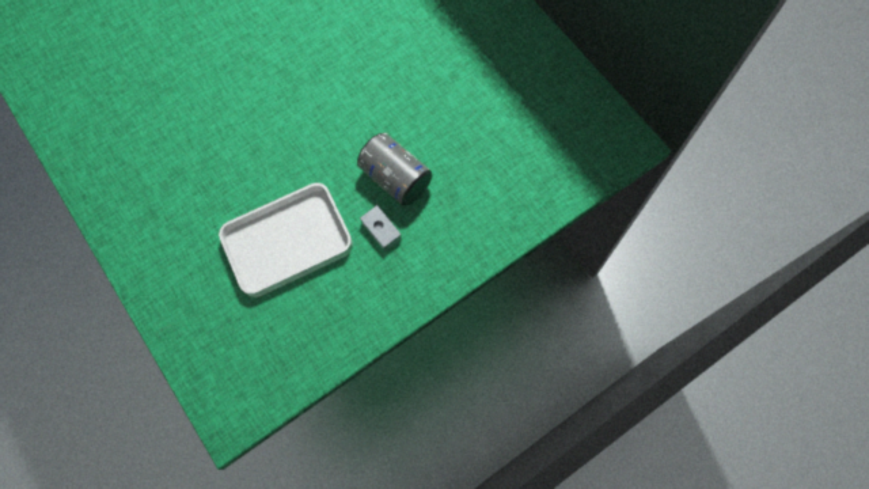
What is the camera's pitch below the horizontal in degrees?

71

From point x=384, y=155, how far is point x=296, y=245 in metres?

0.210

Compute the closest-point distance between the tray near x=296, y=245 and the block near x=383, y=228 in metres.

0.027

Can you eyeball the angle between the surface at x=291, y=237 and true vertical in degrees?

90

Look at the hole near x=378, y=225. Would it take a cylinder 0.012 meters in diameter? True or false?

True

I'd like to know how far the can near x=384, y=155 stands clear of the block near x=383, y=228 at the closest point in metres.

0.028

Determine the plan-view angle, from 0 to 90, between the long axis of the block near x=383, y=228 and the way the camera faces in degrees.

34

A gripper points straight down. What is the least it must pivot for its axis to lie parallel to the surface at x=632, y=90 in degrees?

0

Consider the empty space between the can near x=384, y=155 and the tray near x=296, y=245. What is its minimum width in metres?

0.063

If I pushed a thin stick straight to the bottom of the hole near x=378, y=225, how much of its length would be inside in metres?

0.010

